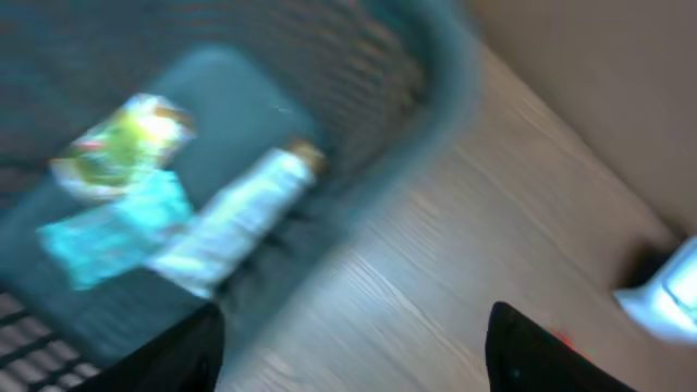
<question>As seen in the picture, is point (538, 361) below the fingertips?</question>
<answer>yes</answer>
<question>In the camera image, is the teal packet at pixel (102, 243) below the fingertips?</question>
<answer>no</answer>
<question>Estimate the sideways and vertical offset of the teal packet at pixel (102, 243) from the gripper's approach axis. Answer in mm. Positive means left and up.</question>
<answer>[258, -132]</answer>
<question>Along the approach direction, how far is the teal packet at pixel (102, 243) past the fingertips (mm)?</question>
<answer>236</answer>
